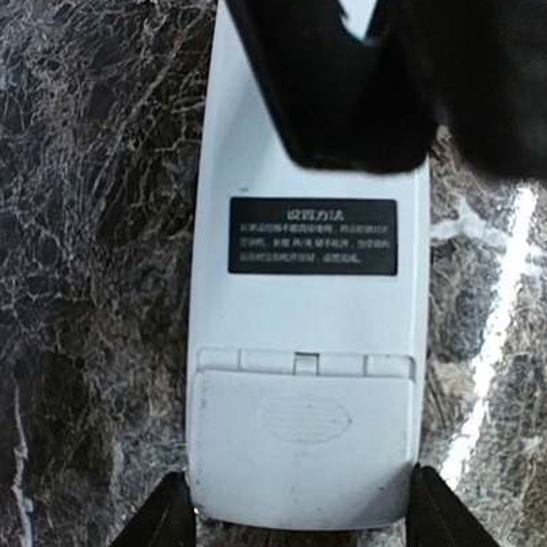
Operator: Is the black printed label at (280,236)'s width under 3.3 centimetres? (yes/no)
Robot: yes
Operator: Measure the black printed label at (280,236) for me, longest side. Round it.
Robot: 4 centimetres
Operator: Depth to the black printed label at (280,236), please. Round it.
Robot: 10 centimetres
